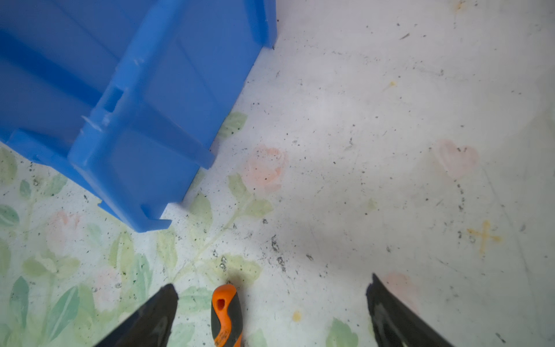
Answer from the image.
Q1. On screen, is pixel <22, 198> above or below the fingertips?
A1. In the image, pixel <22, 198> is above the fingertips.

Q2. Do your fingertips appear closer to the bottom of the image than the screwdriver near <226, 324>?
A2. No.

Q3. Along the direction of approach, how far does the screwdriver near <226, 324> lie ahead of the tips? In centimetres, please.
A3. About 2.8 cm.

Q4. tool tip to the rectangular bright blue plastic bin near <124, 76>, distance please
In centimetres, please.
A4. About 11.4 cm from the rectangular bright blue plastic bin near <124, 76>.

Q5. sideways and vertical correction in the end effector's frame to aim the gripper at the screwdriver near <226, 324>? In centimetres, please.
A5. In the gripper frame, pointing the fingers straight at the screwdriver near <226, 324> calls for a shift of 3.5 cm left and 7.6 cm down.

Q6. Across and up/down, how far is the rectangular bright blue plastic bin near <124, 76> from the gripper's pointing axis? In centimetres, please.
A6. The alignment correction needed for the rectangular bright blue plastic bin near <124, 76> in the gripper's frame is 6.4 cm left and 8.8 cm up.

